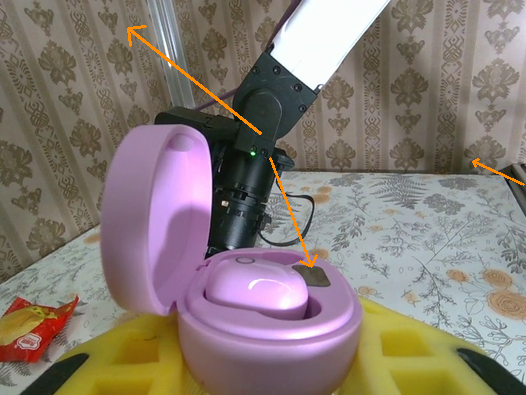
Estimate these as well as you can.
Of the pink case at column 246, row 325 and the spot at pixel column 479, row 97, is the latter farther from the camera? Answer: Yes.
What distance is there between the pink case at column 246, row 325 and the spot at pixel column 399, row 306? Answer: Roughly 32.4 cm.
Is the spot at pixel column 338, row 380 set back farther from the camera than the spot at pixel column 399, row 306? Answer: No.
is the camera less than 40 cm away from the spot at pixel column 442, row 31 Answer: No.
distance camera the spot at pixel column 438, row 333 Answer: Roughly 6.7 cm.
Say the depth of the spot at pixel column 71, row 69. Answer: Roughly 58.1 cm.
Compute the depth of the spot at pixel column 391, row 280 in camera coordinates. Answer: Roughly 37.0 cm.
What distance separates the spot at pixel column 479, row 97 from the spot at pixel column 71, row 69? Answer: Roughly 74.9 cm.
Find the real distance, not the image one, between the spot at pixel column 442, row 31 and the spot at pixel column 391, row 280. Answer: Roughly 46.4 cm.
